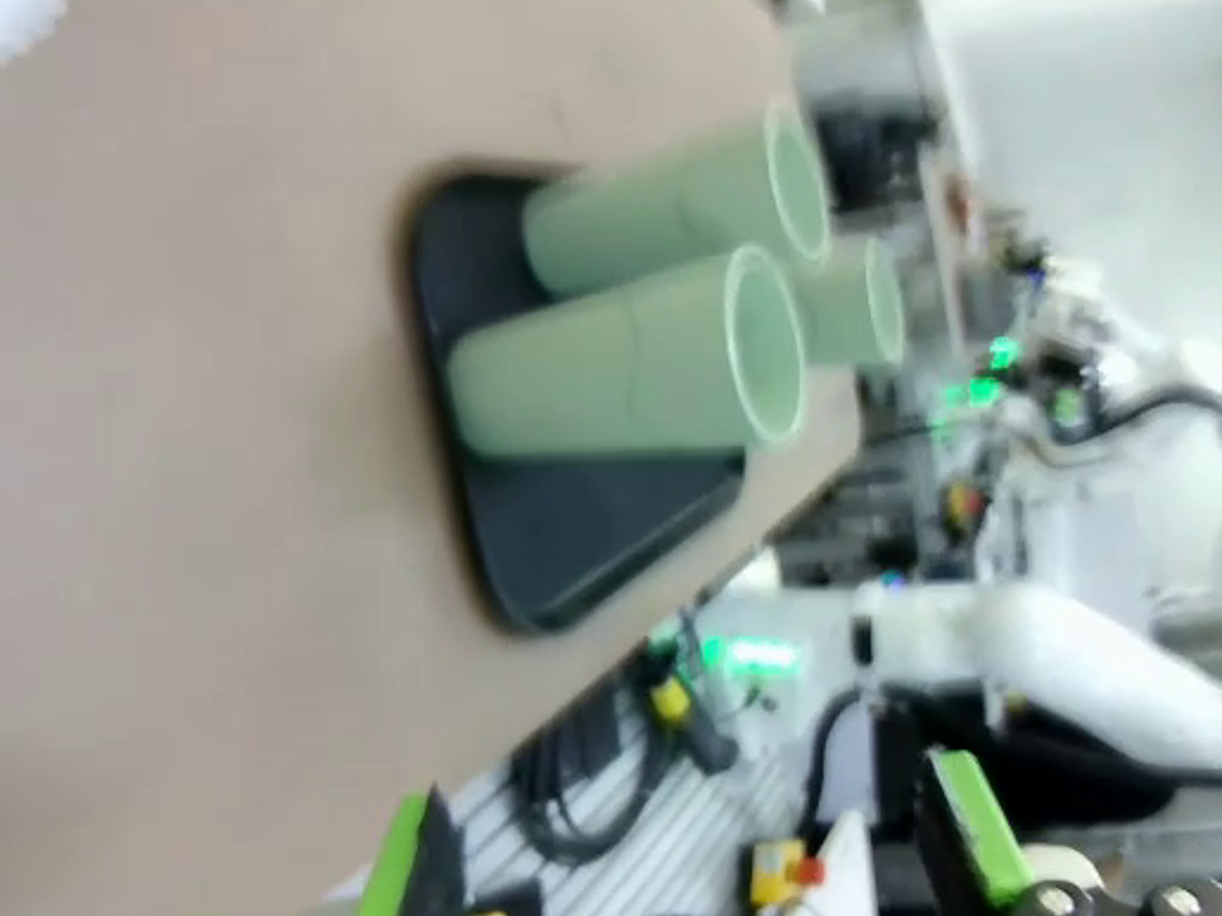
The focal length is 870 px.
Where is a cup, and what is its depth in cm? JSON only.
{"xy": [715, 193], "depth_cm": 40.8}
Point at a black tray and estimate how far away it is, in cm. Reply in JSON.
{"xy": [563, 530], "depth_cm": 49.6}
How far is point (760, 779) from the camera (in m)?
1.049
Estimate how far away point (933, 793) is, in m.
0.116
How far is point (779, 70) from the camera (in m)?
0.960
